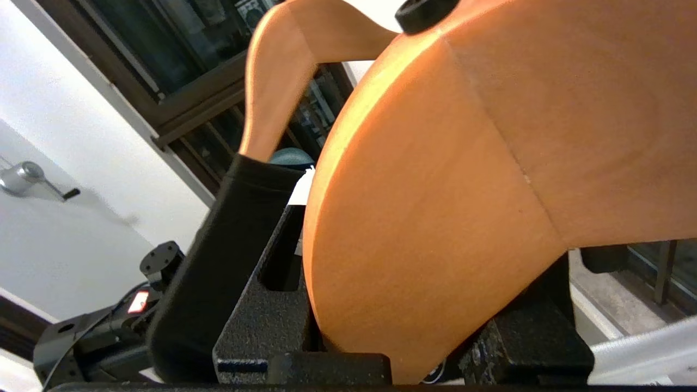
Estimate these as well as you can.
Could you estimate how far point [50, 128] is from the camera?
I'd say 1.199 metres.
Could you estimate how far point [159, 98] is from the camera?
I'd say 1.336 metres.
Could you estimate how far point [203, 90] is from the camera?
I'd say 1.335 metres.
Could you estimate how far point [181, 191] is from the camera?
I'd say 1.433 metres.
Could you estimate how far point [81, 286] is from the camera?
I'd say 1.141 metres.
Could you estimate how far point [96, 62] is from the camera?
I'd say 1.210 metres.
